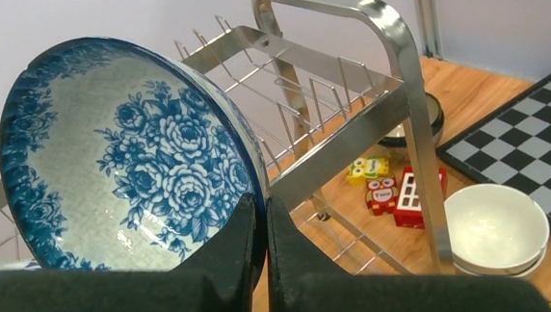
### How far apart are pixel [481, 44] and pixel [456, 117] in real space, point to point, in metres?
0.214 metres

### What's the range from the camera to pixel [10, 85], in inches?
21.1 inches

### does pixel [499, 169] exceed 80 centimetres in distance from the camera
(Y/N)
N

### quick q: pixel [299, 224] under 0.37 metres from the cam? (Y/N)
N

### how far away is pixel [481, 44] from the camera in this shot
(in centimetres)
87.1 centimetres

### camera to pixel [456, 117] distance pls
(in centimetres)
76.9 centimetres

